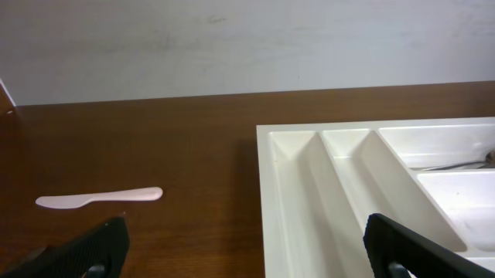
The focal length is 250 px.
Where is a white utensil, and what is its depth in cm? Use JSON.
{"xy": [150, 193], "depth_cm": 34.1}
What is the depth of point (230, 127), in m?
0.485
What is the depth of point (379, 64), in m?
0.595
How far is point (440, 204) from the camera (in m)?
0.302
